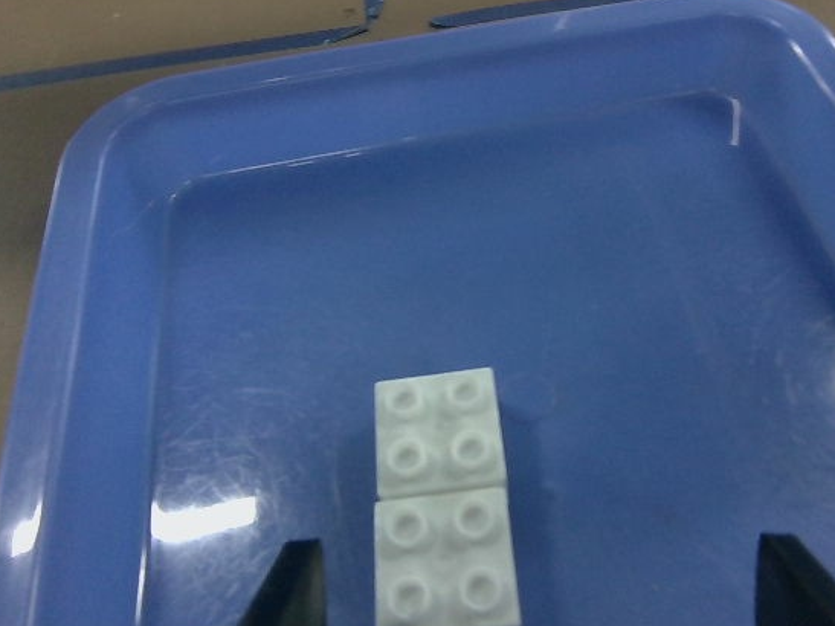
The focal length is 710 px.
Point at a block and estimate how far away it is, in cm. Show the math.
Position in the image: (444, 558)
Edge pixels: (376, 579), (513, 563)
Size in the image = √((513 - 376)² + (579 - 563)²) = 138 px
True size ≈ 3.2 cm
Depth = focal length × true size / size in the image = 710 × 3.2 / 138 = 16.5 cm
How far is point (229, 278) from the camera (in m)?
0.24
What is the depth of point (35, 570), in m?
0.16
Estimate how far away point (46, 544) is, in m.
0.16
